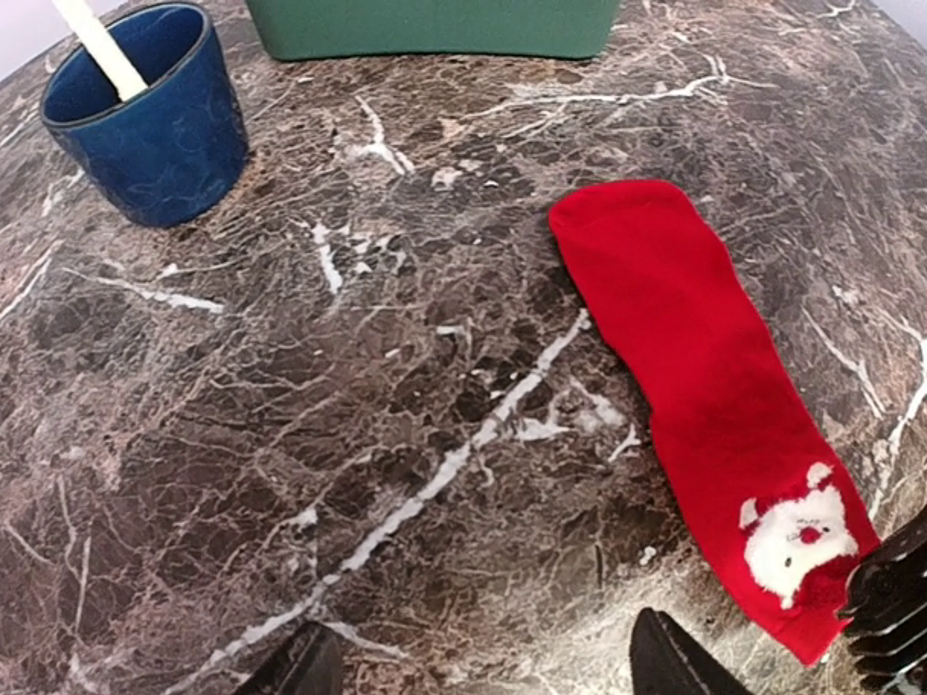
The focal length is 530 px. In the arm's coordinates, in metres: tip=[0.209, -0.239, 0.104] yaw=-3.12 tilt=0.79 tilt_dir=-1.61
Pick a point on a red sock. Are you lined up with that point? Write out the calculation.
Red sock: at (770, 503)
Going straight down, the gripper lands at: (469, 604)
Gap right in the picture: about 0.117 m
Gap up in the picture: about 0.029 m
Picture right, in the arm's axes = (cos(yaw), sin(yaw)) = (cos(-3.12), sin(-3.12)) = (-1.000, -0.022)
Picture up, in the arm's axes = (-sin(yaw), cos(yaw)) = (0.022, -1.000)
Move = gap right * picture right + gap up * picture up = 0.117 * (-1.000, -0.022) + 0.029 * (0.022, -1.000) = (-0.116, -0.032) m
Target = tip + move = (0.209, -0.239) + (-0.116, -0.032) = (0.093, -0.271) m
Length of the move = sqrt((-0.116)^2 + (-0.032)^2) = 0.120 m
Lined up (within 0.02 m)? 0.120 >= 0.02, so no
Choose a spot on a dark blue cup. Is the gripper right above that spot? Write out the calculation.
Dark blue cup: at (163, 153)
Going straight down, the gripper lands at: (469, 604)
Gap right in the picture: about -0.131 m
Gap up in the picture: about 0.172 m
Picture right, in the arm's axes = (cos(yaw), sin(yaw)) = (cos(-3.12), sin(-3.12)) = (-1.000, -0.022)
Picture up, in the arm's axes = (-sin(yaw), cos(yaw)) = (0.022, -1.000)
Move = gap right * picture right + gap up * picture up = -0.131 * (-1.000, -0.022) + 0.172 * (0.022, -1.000) = (0.135, -0.169) m
Target = tip + move = (0.209, -0.239) + (0.135, -0.169) = (0.344, -0.408) m
Length of the move = sqrt(0.135^2 + (-0.169)^2) = 0.216 m
Lined up (within 0.02 m)? 0.216 >= 0.02, so no
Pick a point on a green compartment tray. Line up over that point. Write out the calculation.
Green compartment tray: at (296, 29)
Going straight down, the gripper lands at: (469, 604)
Gap right in the picture: about -0.098 m
Gap up in the picture: about 0.291 m
Picture right, in the arm's axes = (cos(yaw), sin(yaw)) = (cos(-3.12), sin(-3.12)) = (-1.000, -0.022)
Picture up, in the arm's axes = (-sin(yaw), cos(yaw)) = (0.022, -1.000)
Move = gap right * picture right + gap up * picture up = -0.098 * (-1.000, -0.022) + 0.291 * (0.022, -1.000) = (0.104, -0.289) m
Target = tip + move = (0.209, -0.239) + (0.104, -0.289) = (0.313, -0.528) m
Length of the move = sqrt(0.104^2 + (-0.289)^2) = 0.307 m
Lined up before moving (within 0.02 m)? 0.307 >= 0.02, so no
